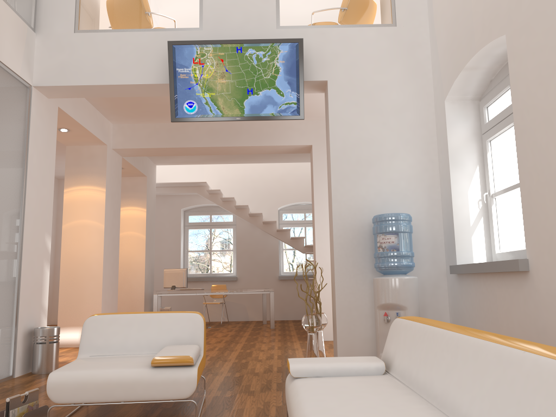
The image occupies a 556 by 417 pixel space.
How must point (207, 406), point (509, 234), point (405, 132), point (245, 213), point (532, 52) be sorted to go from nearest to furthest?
point (532, 52) < point (207, 406) < point (509, 234) < point (405, 132) < point (245, 213)

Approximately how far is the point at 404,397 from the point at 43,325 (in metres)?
4.48

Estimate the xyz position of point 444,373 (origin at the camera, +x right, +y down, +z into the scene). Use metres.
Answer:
(0.68, 0.68, 1.97)

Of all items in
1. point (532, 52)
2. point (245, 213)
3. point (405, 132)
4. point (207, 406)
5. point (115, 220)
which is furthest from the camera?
point (245, 213)

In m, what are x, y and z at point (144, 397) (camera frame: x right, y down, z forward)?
(-0.82, 1.17, 2.97)

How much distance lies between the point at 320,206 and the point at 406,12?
10.2 feet

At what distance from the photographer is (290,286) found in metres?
11.1

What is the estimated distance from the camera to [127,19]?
5.28 metres

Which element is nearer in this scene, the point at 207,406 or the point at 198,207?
the point at 207,406

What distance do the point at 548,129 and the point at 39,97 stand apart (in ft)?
16.2

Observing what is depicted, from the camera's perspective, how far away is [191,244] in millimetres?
13392

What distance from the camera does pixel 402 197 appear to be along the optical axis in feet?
16.2

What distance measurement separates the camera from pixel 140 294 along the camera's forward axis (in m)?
9.23

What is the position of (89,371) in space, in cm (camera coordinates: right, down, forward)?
(-117, 102, 300)

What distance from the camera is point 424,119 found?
507 centimetres

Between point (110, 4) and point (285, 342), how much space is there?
4948 millimetres

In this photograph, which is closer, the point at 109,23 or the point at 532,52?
the point at 532,52

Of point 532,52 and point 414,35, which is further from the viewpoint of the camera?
point 414,35

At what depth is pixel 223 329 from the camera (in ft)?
29.7

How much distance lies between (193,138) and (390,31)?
357 cm

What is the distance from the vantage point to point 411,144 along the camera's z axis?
503 centimetres

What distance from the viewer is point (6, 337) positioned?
4600 mm

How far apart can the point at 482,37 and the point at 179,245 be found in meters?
8.69
